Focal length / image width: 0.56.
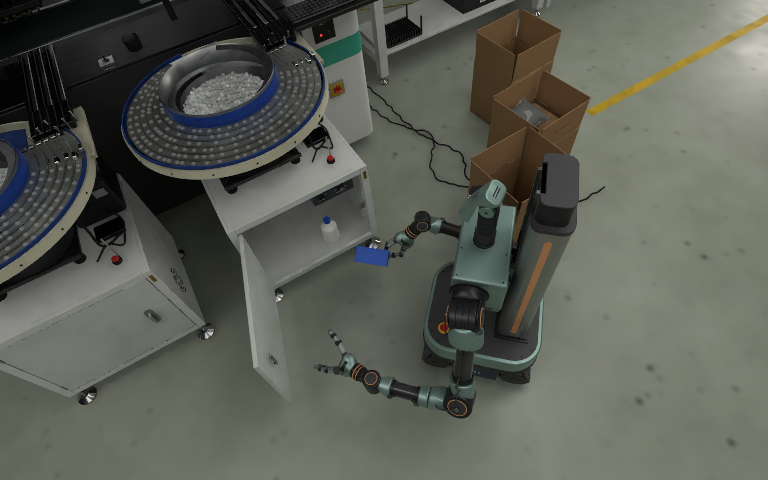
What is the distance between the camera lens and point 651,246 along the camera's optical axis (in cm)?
217.6

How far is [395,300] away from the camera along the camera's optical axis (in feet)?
6.985

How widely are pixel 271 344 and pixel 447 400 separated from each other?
0.704 meters

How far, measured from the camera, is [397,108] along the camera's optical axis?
2.923 m

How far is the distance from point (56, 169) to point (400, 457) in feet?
5.408

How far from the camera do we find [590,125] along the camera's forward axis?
2.682 metres

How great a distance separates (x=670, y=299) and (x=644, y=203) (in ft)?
1.847

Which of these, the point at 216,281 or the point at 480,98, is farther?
the point at 480,98

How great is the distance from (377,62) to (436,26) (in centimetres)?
51.1

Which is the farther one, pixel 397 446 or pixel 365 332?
pixel 365 332

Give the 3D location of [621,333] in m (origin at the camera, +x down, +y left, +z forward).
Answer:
(0.413, -1.048, 1.944)

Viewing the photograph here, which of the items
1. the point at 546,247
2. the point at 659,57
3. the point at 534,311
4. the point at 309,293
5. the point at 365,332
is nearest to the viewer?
the point at 546,247

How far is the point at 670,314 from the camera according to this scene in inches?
77.70

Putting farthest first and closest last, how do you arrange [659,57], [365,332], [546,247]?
[659,57]
[365,332]
[546,247]

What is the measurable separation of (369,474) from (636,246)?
164.5 cm

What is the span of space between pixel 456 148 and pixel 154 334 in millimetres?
1887

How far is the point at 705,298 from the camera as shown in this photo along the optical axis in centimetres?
200.2

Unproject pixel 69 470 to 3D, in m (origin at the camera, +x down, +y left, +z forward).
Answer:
(0.951, 1.298, 1.818)

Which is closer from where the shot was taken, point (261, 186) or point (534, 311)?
point (534, 311)

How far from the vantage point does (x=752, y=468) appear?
1619 millimetres

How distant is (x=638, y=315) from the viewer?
1.984 m

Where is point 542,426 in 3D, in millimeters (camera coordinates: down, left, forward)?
(745, -633, 1759)

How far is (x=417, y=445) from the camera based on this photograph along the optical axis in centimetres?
175.9
